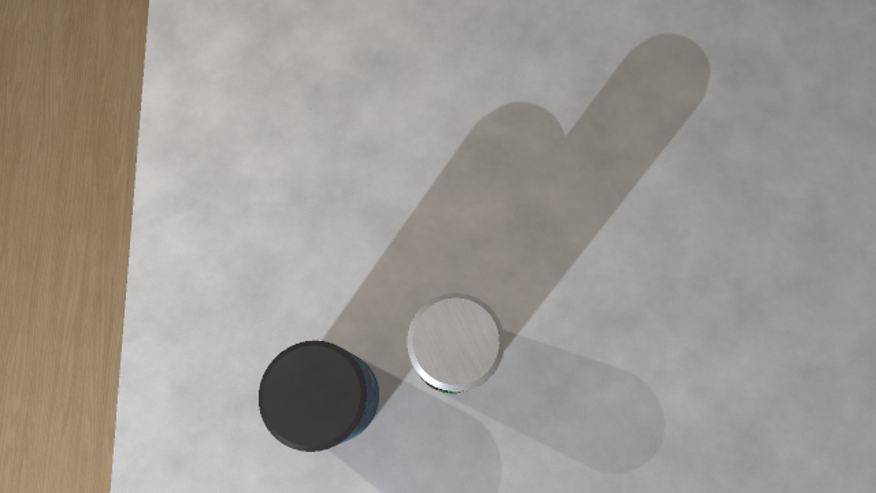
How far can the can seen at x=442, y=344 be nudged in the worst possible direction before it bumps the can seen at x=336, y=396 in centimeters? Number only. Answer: 3
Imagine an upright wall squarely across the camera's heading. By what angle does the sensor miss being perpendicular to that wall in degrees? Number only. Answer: 13
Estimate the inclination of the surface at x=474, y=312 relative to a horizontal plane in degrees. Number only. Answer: 1
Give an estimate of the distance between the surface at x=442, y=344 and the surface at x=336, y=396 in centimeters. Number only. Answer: 8
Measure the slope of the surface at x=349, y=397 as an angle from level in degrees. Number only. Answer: 0
